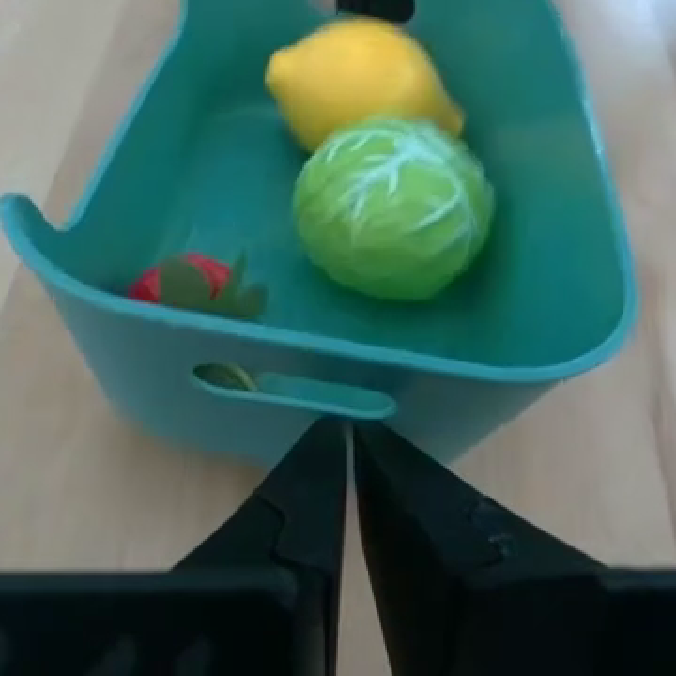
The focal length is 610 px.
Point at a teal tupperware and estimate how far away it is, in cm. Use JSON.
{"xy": [436, 367], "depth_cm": 9.1}
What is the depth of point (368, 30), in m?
0.172
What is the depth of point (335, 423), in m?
0.103
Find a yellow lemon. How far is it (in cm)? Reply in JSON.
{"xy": [353, 74], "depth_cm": 16.9}
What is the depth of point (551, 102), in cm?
15.2
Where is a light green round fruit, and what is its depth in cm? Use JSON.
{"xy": [395, 190], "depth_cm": 14.6}
